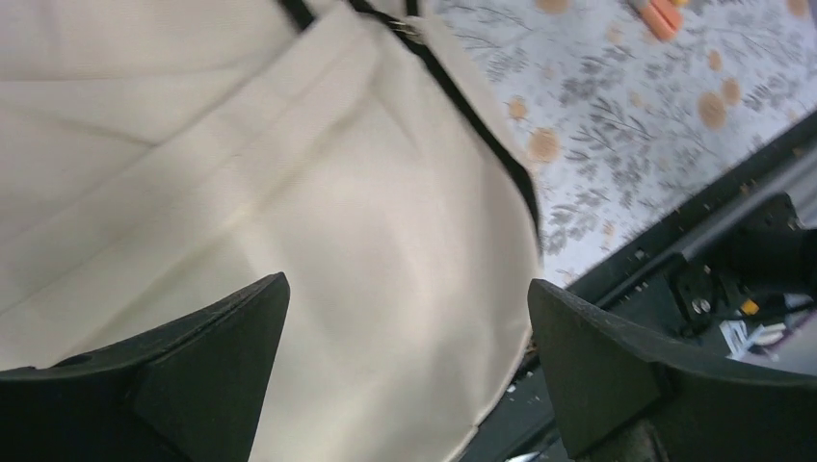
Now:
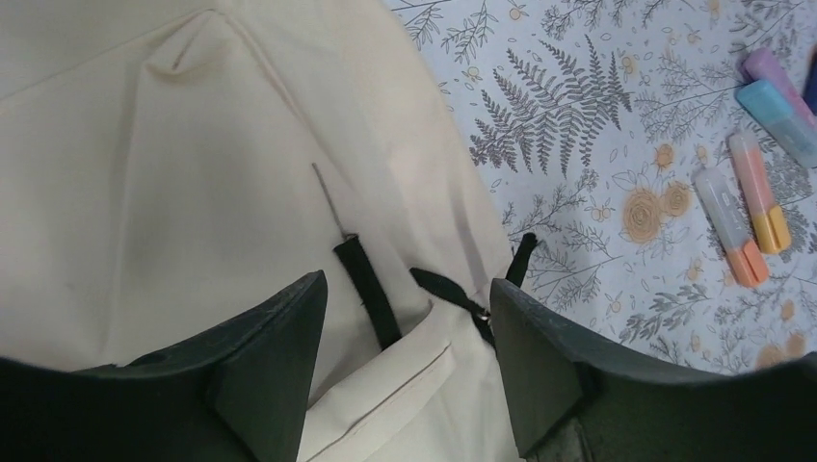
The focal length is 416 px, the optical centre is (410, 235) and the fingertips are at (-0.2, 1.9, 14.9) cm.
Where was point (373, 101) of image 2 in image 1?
out of view
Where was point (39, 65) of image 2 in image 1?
out of view
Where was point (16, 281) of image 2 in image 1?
out of view
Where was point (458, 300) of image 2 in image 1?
[360, 6]
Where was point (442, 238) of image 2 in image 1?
out of view
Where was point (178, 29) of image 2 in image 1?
out of view
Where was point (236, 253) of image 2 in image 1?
out of view
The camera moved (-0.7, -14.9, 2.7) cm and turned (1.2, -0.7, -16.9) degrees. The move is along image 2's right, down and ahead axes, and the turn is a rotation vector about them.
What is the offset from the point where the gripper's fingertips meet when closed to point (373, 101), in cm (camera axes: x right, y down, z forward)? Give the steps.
In image 1: out of view, so can't triangulate
Depth by eye ≈ 19.3 cm
Right of the camera = (x − centre x) × depth ÷ focal length = (373 − 410) × 19.3 ÷ 416 = -1.7 cm
Down from the camera = (y − centre y) × depth ÷ focal length = (101 − 235) × 19.3 ÷ 416 = -6.2 cm
Offset = (right, down, depth) − fingertips = (-1.7, -6.2, 19.3) − (-0.2, 1.9, 14.9) = (-1.5, -8.1, 4.4) cm
Between the fingers? no
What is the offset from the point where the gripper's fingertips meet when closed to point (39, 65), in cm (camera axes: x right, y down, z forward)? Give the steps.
In image 1: out of view, so can't triangulate
Depth by eye ≈ 14.2 cm
Right of the camera ≈ -12.9 cm
Down from the camera ≈ -5.9 cm
Offset = (right, down, depth) − fingertips = (-12.9, -5.9, 14.2) − (-0.2, 1.9, 14.9) = (-12.7, -7.8, -0.7) cm
Between the fingers? no
